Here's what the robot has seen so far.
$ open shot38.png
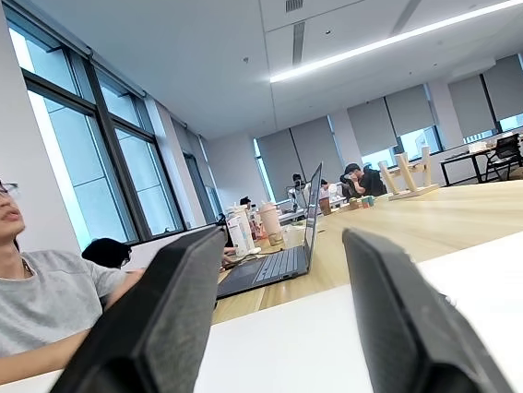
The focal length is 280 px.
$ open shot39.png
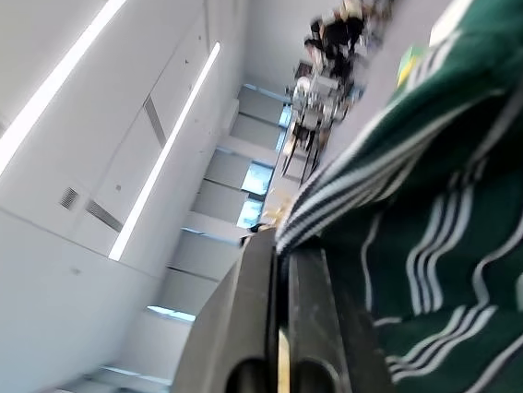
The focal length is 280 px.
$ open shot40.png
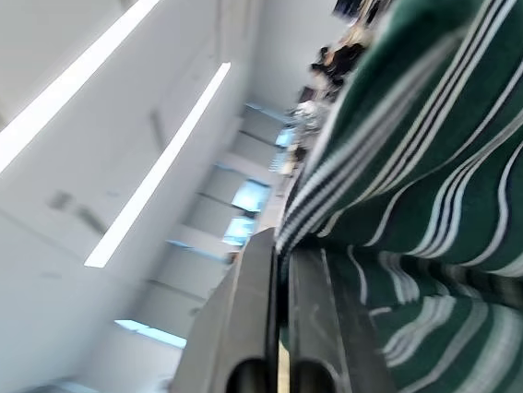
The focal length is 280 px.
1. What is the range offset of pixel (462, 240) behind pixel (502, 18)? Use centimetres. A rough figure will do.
around 3 cm
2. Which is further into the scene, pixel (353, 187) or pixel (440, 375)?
pixel (440, 375)
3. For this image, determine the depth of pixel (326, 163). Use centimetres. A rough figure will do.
around 7 cm
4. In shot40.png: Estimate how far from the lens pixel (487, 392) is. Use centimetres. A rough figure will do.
around 10 cm
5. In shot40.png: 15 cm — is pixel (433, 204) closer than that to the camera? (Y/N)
Y
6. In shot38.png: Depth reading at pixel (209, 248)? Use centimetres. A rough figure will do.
around 8 cm
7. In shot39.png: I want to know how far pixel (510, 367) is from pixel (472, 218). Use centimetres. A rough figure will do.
around 7 cm
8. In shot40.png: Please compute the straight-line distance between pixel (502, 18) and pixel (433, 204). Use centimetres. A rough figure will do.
around 5 cm
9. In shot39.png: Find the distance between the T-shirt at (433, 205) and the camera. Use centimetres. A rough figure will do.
around 11 cm
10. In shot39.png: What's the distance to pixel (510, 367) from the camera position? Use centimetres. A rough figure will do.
around 11 cm
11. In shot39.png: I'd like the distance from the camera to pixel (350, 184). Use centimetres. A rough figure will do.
around 7 cm
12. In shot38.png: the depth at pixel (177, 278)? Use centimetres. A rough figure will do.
around 7 cm
